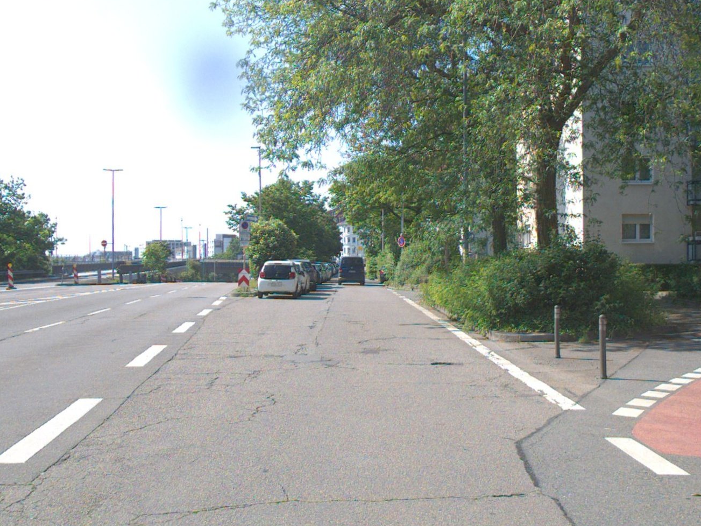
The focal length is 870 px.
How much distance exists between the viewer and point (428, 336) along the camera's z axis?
17.3 metres

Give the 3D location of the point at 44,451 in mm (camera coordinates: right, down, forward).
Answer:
(-2390, 1402, 6855)

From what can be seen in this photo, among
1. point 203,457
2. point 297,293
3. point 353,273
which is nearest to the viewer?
point 203,457

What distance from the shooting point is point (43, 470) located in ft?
20.3

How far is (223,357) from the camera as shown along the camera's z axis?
13.5 m

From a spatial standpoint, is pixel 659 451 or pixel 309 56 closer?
pixel 659 451

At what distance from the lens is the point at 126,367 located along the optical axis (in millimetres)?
12144

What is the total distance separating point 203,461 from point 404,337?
1078 cm

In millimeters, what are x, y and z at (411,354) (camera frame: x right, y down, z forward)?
(994, 1414, 14076)

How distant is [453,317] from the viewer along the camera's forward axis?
23.0 meters

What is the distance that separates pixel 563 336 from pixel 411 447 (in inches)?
406

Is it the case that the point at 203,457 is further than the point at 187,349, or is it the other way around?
the point at 187,349

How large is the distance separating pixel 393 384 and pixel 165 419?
3.33 meters

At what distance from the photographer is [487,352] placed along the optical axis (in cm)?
1438

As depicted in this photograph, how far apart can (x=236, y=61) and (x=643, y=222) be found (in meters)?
27.8

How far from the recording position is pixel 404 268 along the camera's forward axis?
52.1 metres

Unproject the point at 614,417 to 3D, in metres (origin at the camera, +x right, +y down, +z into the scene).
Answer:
(2.57, 1.43, 8.40)

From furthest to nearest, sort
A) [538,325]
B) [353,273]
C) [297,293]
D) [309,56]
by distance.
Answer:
[353,273]
[297,293]
[309,56]
[538,325]

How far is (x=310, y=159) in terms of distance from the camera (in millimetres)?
24166

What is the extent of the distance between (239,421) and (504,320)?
414 inches

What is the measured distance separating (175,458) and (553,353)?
357 inches

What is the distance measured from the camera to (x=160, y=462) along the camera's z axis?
6.48 m
